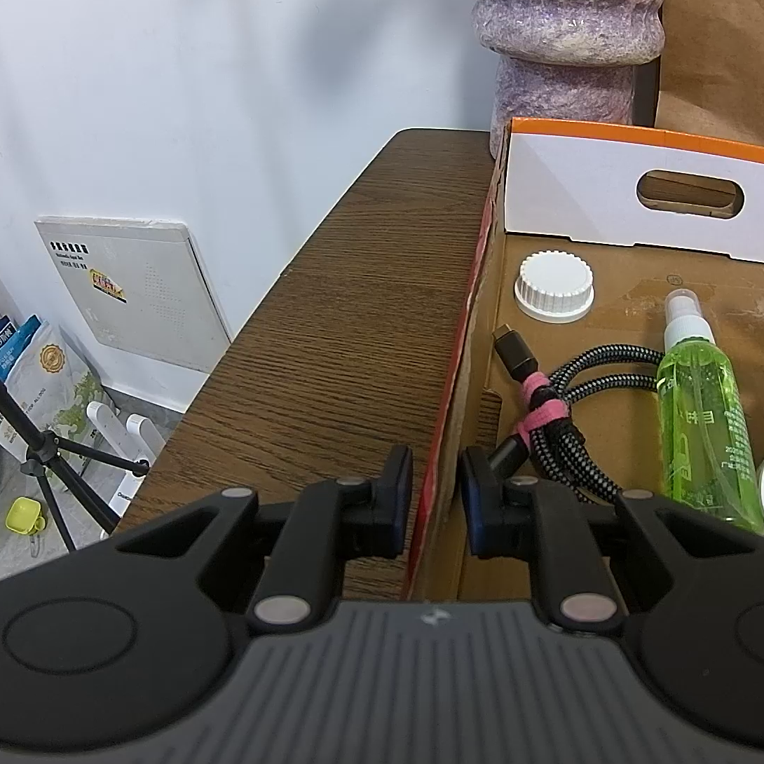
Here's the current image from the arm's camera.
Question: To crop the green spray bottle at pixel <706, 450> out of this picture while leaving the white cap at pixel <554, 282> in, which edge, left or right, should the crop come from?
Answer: right

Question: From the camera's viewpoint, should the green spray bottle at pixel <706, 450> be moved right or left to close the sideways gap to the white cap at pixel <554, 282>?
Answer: left

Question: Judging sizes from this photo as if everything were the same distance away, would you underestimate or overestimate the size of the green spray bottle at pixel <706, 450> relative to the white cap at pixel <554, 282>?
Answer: overestimate

